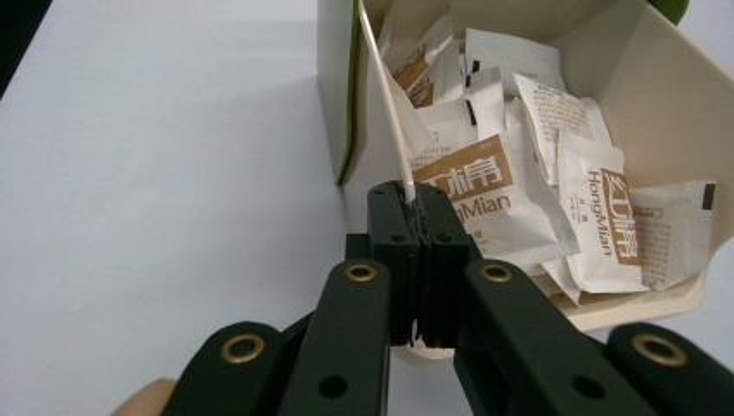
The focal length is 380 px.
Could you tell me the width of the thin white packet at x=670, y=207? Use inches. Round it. Approx. 1 inch.
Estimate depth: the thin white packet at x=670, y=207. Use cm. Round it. Approx. 16 centimeters.
